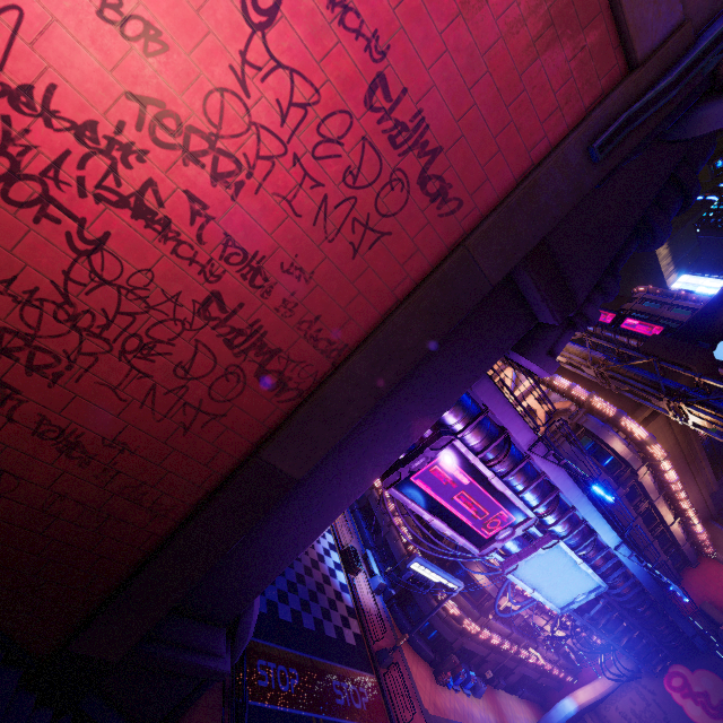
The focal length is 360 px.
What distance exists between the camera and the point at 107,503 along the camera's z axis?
7484 mm

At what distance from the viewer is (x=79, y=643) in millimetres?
8156

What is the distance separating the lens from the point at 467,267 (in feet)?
25.2

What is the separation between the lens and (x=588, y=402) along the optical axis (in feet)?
90.4

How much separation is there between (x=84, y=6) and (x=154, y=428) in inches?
258

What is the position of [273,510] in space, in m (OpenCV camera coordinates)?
(-2.40, 4.08, 9.92)

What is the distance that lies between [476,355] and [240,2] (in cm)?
859

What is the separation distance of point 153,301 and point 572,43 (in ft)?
30.4

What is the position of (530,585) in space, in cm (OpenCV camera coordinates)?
(845, 1121, 1808)

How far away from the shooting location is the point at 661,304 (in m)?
64.4

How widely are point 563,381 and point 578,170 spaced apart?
2589 cm

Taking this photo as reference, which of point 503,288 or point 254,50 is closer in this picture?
point 254,50

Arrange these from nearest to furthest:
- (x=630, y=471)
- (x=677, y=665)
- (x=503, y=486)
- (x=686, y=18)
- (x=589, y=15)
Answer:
(x=589, y=15), (x=686, y=18), (x=503, y=486), (x=630, y=471), (x=677, y=665)

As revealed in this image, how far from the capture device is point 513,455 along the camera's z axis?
47.6 feet

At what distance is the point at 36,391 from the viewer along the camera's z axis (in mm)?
6332

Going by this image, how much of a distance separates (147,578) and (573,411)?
1122 inches

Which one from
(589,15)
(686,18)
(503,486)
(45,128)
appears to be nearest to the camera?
(45,128)

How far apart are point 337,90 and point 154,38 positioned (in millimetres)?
2708

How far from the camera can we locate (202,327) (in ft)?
22.3

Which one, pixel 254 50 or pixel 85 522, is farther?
pixel 85 522

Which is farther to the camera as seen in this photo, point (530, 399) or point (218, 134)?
point (530, 399)

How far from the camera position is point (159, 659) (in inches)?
381

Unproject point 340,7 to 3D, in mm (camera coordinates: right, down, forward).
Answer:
(-328, -5560, 5676)
